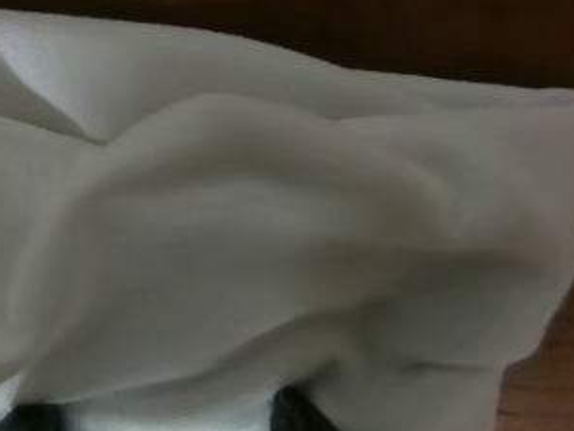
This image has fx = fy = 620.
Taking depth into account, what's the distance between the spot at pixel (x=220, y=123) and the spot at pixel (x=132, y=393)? approximately 1.7 inches
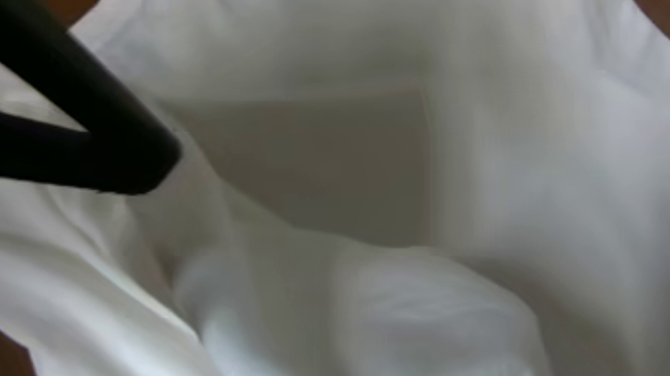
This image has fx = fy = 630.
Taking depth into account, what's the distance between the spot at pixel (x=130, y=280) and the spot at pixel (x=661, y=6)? approximately 10.3 inches
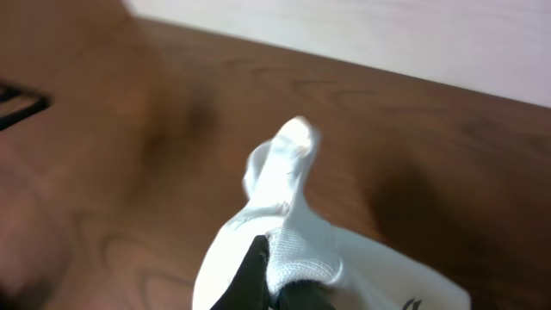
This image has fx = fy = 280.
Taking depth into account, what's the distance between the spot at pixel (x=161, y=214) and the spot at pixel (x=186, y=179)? approximately 3.0 inches
